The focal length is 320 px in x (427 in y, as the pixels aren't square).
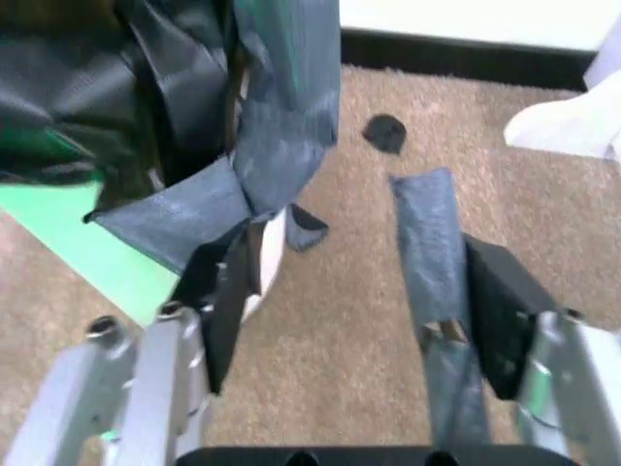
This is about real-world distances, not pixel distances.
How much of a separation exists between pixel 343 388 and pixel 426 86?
0.408 meters

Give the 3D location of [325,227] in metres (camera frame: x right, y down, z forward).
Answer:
(0.024, -0.007, 0.417)

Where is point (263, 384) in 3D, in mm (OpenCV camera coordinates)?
(-47, 120, 335)

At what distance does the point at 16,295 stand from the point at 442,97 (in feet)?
2.085

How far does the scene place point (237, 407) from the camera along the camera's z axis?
32.6 centimetres

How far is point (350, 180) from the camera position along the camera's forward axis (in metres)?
0.453

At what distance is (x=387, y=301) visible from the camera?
0.378 meters

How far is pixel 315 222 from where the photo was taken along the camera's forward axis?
41.9 centimetres

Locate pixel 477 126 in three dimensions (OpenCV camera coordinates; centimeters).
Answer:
(27.2, -12.9, 50.0)

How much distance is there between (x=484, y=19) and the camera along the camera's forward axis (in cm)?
48.1

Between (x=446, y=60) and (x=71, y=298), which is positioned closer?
(x=71, y=298)

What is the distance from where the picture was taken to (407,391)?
13.16 inches

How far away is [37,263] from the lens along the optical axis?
38.8cm

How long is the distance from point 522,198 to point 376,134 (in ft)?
0.712

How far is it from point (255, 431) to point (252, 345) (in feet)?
0.222

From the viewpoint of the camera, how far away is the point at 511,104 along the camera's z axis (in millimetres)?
522

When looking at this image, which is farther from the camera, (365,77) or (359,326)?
(365,77)

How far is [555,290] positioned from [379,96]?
0.323 m

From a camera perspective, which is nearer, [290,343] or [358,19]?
[290,343]

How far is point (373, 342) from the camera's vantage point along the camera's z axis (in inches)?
14.05

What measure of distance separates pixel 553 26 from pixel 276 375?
1.821 ft
